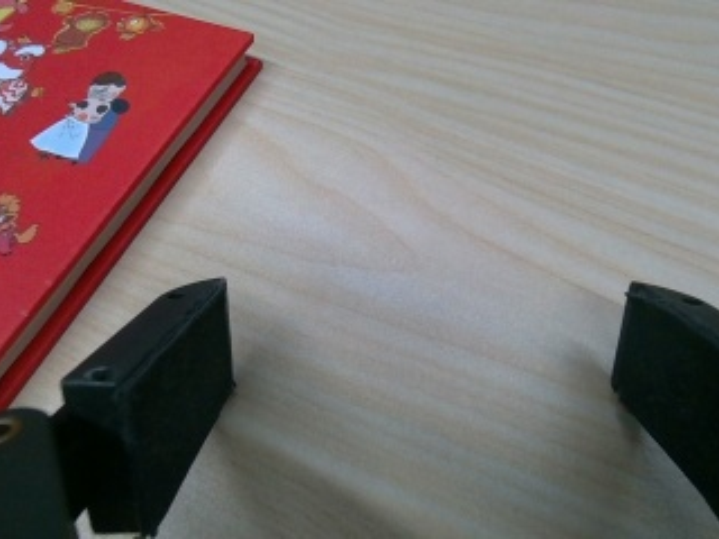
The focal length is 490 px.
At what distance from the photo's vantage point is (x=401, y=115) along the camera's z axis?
0.138 m

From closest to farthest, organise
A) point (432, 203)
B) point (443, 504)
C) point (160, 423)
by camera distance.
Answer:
point (160, 423) → point (443, 504) → point (432, 203)

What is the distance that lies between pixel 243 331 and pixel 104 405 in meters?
0.049

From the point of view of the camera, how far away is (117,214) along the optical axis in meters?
0.113

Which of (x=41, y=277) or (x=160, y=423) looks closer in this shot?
(x=160, y=423)

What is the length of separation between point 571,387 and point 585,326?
1.5 cm

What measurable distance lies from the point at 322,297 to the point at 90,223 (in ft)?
0.175

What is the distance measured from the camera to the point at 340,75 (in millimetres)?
147

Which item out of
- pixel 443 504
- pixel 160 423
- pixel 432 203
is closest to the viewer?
pixel 160 423

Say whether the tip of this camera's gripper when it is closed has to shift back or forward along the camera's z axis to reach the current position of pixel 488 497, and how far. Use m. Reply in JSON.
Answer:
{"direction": "back", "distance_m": 0.022}

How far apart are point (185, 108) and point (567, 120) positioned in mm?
104

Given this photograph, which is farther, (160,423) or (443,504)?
(443,504)

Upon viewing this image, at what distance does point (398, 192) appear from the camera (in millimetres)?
125

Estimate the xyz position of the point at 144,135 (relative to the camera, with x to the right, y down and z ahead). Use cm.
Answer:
(-5.3, -3.3, 12.1)

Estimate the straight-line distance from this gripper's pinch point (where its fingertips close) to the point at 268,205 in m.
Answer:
0.044

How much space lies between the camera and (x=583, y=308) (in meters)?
0.108

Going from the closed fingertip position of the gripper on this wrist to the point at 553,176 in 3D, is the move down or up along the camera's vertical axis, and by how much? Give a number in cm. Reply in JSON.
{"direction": "up", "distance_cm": 3.1}

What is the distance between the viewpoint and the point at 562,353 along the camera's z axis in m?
0.103

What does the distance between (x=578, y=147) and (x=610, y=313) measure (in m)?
0.050

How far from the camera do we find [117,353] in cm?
6.5

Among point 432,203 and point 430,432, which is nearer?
point 430,432

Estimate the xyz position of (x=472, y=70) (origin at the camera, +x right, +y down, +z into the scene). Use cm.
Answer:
(3.5, -6.1, 14.7)

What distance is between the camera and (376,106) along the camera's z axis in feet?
0.461

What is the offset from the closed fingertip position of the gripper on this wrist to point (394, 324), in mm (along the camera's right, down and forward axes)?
(-5, 6, -5)

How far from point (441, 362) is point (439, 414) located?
0.011m

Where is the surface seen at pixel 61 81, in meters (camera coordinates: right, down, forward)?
(-0.079, -0.050, 0.131)

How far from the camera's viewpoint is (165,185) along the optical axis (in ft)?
0.411
